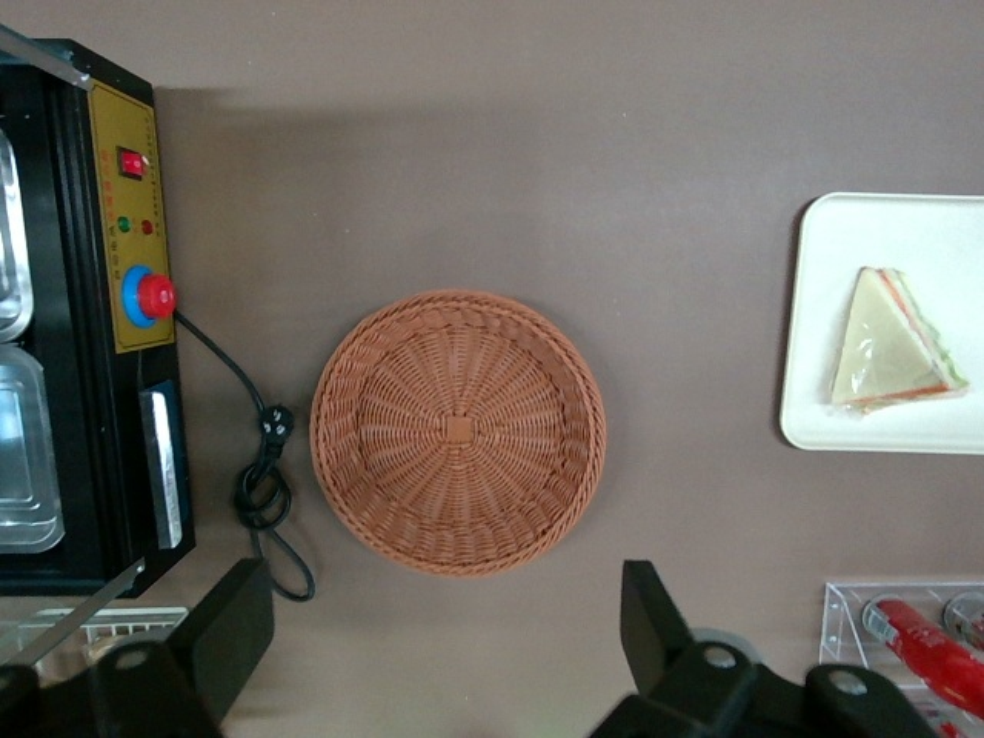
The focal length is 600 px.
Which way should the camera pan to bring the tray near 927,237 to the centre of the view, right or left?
right

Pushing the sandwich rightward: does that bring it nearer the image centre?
no

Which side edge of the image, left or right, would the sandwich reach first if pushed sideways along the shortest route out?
right

